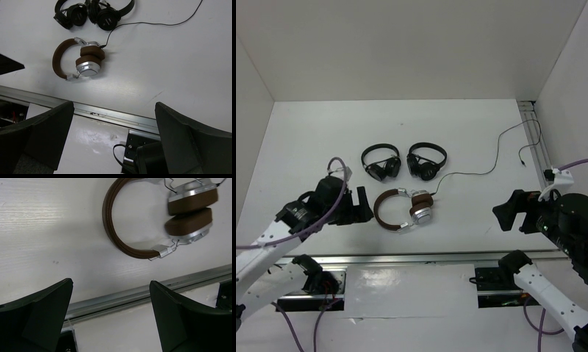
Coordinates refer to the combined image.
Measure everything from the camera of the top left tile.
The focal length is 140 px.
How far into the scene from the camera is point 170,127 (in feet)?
0.342

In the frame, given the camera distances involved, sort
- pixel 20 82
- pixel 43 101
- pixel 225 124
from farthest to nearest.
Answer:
pixel 20 82 > pixel 43 101 > pixel 225 124

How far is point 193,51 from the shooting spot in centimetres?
41.2

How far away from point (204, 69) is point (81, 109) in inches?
15.86

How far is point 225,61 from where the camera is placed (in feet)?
1.258

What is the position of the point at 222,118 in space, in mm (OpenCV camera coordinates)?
(267, 85, 364)

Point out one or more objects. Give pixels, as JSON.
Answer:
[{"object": "thin black cable", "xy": [152, 24]}]

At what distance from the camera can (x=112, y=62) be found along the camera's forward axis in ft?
1.585

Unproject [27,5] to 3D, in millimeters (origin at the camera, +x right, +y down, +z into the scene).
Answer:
(-432, -379, 664)

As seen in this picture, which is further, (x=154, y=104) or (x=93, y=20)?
(x=93, y=20)

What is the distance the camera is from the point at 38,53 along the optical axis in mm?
594

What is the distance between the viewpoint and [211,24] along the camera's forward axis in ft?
1.341

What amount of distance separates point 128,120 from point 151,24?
1.037ft

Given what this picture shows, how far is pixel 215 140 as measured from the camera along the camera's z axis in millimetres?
56

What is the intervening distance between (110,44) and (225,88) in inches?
14.45

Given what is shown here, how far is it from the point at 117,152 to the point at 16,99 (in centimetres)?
48.0

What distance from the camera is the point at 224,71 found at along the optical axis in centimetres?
38.1

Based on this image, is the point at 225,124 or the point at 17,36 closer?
the point at 225,124
